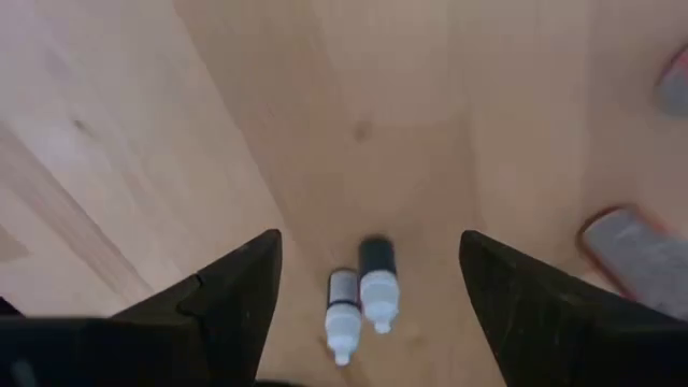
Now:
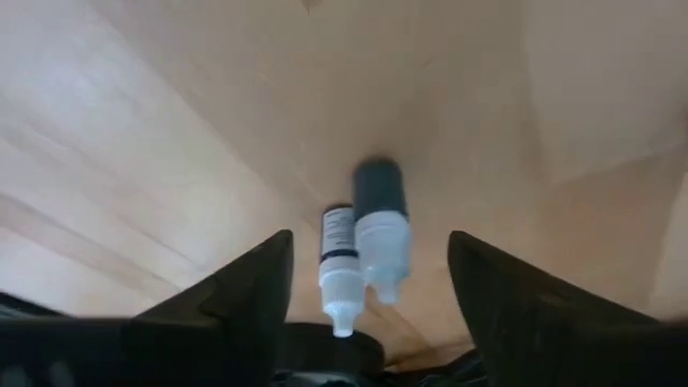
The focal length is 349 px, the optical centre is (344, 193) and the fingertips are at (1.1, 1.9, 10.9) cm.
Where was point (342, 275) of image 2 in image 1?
[345, 317]
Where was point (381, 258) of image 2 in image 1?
[380, 301]
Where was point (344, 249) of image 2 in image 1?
[347, 300]
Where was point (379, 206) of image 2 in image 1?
[379, 268]
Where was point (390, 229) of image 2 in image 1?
[386, 285]
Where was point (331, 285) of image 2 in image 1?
[336, 324]
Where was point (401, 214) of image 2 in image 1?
[394, 276]
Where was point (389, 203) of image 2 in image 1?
[386, 267]
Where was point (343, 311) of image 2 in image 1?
[344, 343]
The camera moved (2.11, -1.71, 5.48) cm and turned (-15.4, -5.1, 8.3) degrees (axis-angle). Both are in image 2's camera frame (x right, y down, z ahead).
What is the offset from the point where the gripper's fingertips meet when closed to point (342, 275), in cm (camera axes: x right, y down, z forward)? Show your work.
Same point in image 1: (345, 317)
Lens distortion: small
Without the rotation = (345, 317) rotated by (15.4, 5.1, -8.3) degrees = (386, 216)
Disparity in y = 216 - 275 = -59 px
Pixels from centre = 216 - 193 = 23 px
Depth = (focal length · move down - pixels from centre · move ahead) / disparity = (349 · (-1.71) - 23 · 5.48) / (-59) = (-596.79 - 126.04) / (-59) = -722.83 / (-59) = 12.3 cm
Right of the camera = (x - centre x) · depth / focal length = (342 - 344) · 12.3 / 349 = -0.1 cm
Down from the camera = (y - centre y) · depth / focal length = (275 - 193) · 12.3 / 349 = 2.9 cm
From the fingertips = (right, down, depth) - fingertips = (-0.1, 2.9, 12.3) - (1.1, 1.9, 10.9) = (-1.2, 1.0, 1.4) cm
Between the fingers? maybe
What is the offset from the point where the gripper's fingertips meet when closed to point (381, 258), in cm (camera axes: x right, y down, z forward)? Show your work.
Same point in image 1: (380, 301)
Lens distortion: small
Without the rotation = (380, 301) rotated by (15.4, 5.1, -8.3) degrees = (418, 197)
Disparity in y = 197 - 258 = -61 px
Pixels from centre = 197 - 193 = 4 px
Depth = (focal length · move down - pixels from centre · move ahead) / disparity = (349 · (-1.71) - 4 · 5.48) / (-61) = (-596.79 - 21.92) / (-61) = -618.71 / (-61) = 10.1 cm
Right of the camera = (x - centre x) · depth / focal length = (381 - 344) · 10.1 / 349 = 1.1 cm
Down from the camera = (y - centre y) · depth / focal length = (258 - 193) · 10.1 / 349 = 1.9 cm
From the fingertips = (right, down, depth) - fingertips = (1.1, 1.9, 10.1) - (1.1, 1.9, 10.9) = (0.0, 0.0, -0.8) cm
Between the fingers? yes
